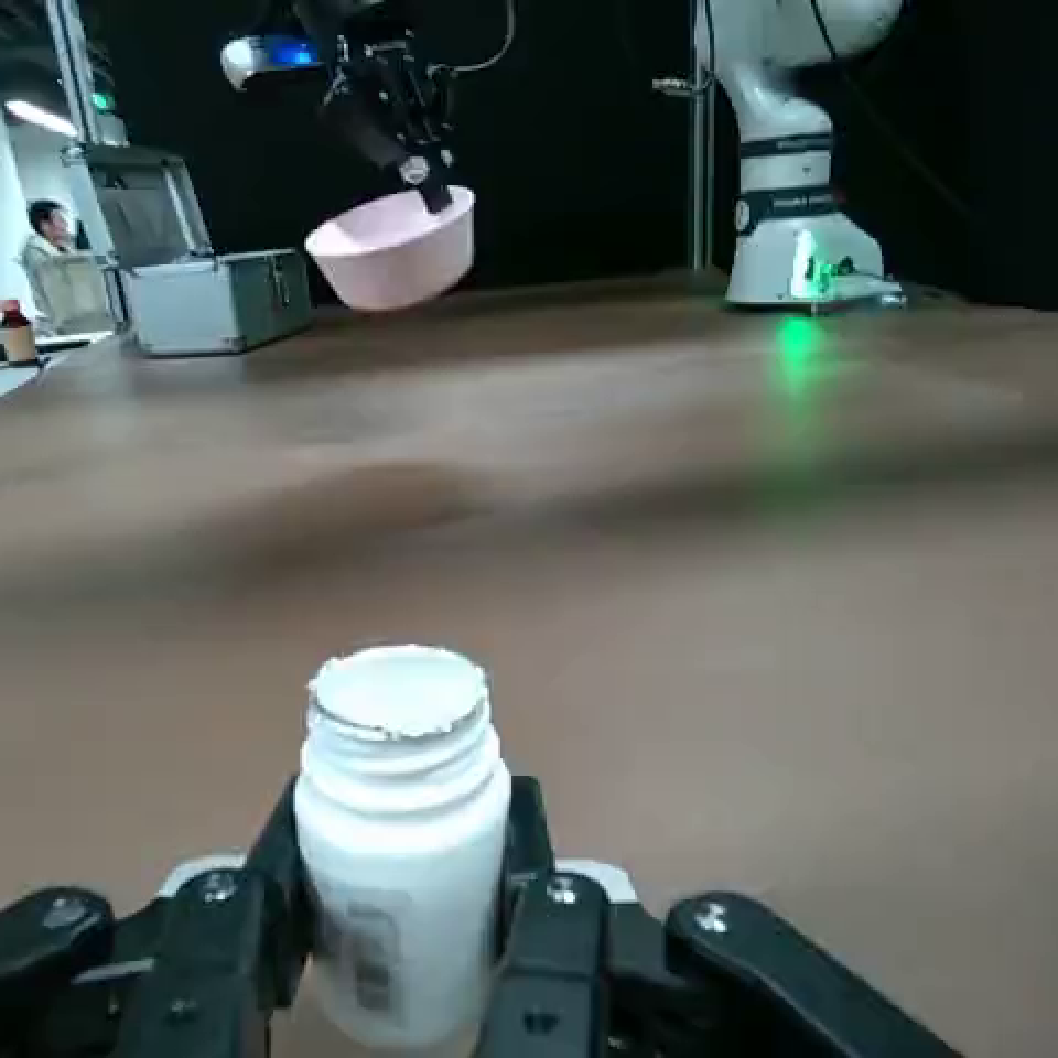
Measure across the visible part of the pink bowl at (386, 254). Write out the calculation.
Physical size ≈ 9.6 cm
Edges: (324, 275), (473, 226)
Size in the image = √((473 − 324)² + (275 − 226)²) = 157 px
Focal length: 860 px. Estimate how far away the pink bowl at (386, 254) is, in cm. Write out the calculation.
Distance from the camera = focal length × physical size ÷ size in the image = 860 × 9.6 ÷ 157 = 52.6 cm
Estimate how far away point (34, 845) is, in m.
0.245
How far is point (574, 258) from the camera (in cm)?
172.2
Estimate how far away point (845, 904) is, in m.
0.201
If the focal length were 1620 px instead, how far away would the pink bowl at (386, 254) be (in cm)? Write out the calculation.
Distance from the camera = focal length × physical size ÷ size in the image = 1620 × 9.6 ÷ 157 = 99.1 cm
